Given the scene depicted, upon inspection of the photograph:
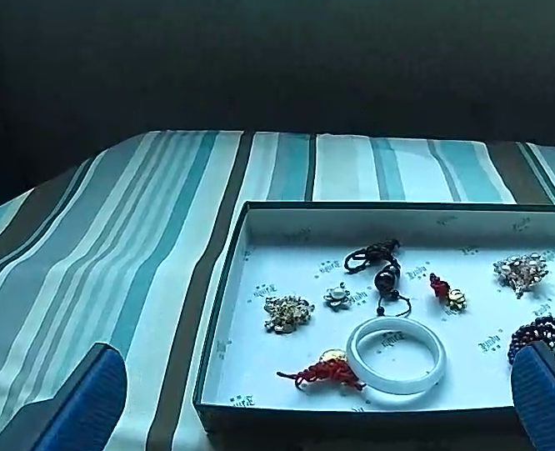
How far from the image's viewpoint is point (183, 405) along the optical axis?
32.6 centimetres

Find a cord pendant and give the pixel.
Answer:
(381,263)

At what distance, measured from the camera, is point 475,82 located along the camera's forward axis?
2.627ft

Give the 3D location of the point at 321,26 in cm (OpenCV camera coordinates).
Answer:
(6.7, -32.1, 77.9)

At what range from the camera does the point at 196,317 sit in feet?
1.288

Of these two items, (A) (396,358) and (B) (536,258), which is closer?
(A) (396,358)

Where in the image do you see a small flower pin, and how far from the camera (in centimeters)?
(337, 295), 39.1 centimeters

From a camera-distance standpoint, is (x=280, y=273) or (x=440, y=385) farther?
(x=280, y=273)

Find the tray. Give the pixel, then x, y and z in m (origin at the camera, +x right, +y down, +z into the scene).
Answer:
(229, 306), at (-0.037, 0.061, 0.384)

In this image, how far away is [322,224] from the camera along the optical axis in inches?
17.72

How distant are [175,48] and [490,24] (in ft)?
1.736

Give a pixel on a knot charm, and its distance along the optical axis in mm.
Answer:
(448, 290), 383 mm

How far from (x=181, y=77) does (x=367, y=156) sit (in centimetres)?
42.1

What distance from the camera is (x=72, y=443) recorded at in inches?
3.48

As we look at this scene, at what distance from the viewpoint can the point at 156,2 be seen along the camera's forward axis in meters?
0.778

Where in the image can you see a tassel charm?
(324, 372)

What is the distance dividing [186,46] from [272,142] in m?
0.302

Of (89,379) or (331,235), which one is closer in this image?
(89,379)

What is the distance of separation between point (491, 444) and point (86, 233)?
428 millimetres

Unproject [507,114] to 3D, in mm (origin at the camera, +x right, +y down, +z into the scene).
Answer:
(405, -197, 828)

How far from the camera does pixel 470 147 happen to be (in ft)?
2.003

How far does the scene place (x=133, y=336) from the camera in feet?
1.243

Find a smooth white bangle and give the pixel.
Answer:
[394, 363]
